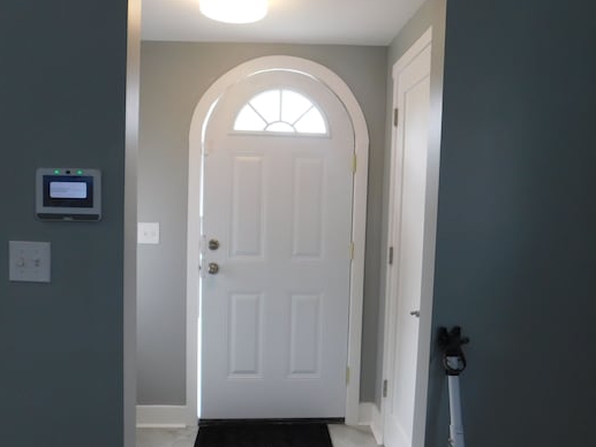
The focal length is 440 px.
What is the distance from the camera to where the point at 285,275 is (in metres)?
2.67

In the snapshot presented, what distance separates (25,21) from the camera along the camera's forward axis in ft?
3.86

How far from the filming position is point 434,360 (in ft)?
4.08

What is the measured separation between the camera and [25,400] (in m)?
1.22

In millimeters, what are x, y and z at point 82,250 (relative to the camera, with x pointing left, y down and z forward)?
(592, 74, 1202)

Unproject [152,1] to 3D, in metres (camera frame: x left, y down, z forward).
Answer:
(0.68, -1.03, 2.04)

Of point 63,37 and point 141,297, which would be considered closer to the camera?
point 63,37

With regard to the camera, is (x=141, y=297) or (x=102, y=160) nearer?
(x=102, y=160)

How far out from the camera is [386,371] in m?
2.49

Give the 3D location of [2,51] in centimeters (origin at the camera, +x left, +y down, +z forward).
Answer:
(80, -47, 118)

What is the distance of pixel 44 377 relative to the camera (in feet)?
4.01

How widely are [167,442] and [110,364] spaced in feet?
5.03

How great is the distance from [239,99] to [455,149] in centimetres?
166

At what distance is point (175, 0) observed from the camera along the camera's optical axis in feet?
6.63

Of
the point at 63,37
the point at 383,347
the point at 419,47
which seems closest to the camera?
the point at 63,37

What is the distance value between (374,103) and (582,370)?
1804 mm

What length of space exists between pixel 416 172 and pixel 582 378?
107cm

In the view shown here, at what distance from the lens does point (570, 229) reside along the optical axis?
4.20 ft

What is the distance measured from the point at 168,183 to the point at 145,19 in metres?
0.88

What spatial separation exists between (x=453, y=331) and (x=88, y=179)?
1.08m

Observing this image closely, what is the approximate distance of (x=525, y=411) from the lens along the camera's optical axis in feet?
4.21

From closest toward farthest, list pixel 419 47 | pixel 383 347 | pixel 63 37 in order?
pixel 63 37
pixel 419 47
pixel 383 347

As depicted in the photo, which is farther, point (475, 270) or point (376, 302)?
point (376, 302)
